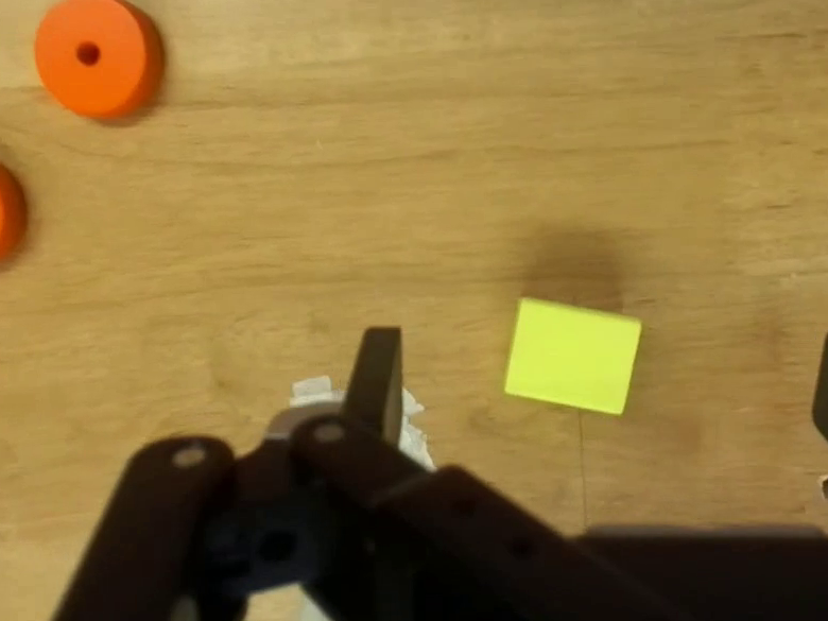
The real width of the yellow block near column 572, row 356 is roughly 1.4 inches.
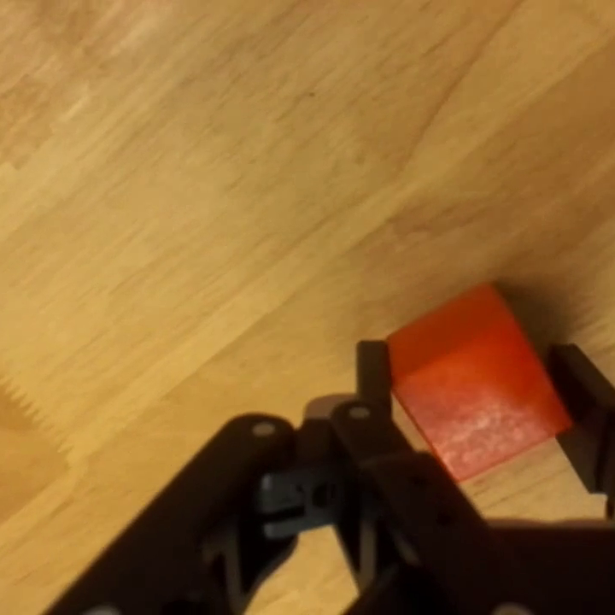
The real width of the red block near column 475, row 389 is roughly 1.3 inches.
